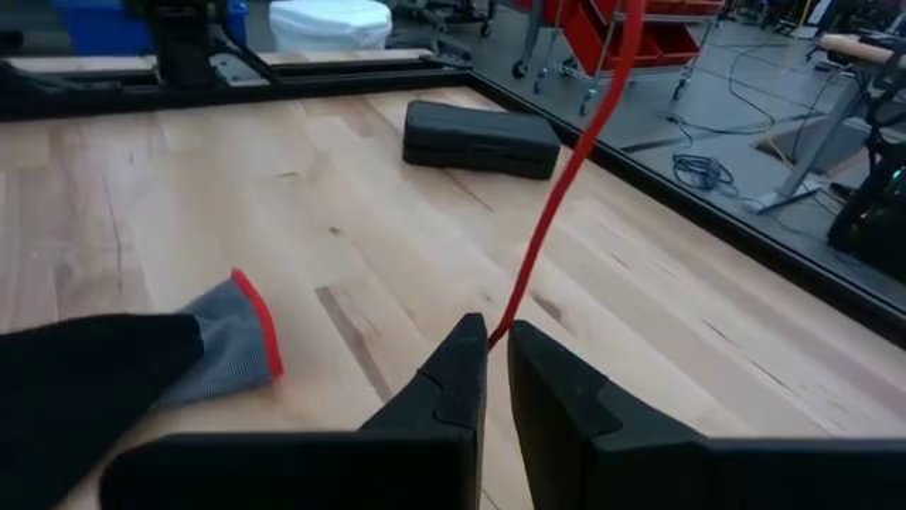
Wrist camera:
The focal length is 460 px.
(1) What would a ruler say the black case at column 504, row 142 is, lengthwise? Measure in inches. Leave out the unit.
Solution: 6.0
